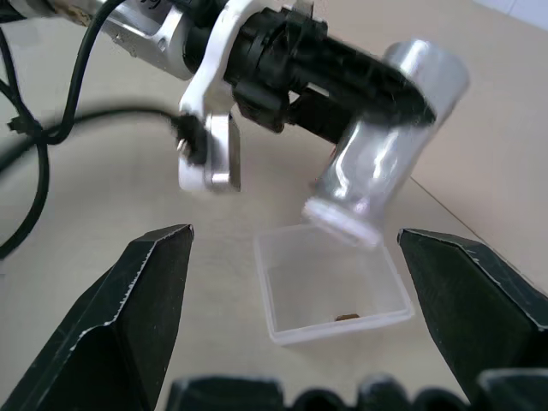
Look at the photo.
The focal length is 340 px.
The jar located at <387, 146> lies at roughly 16.7 centimeters from the camera.
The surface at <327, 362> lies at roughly 21.8 centimeters from the camera.
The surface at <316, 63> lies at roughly 16.1 centimeters from the camera.
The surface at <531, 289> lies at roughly 6.3 centimeters from the camera.
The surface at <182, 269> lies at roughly 9.4 centimeters from the camera.
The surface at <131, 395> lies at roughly 6.5 centimeters from the camera.
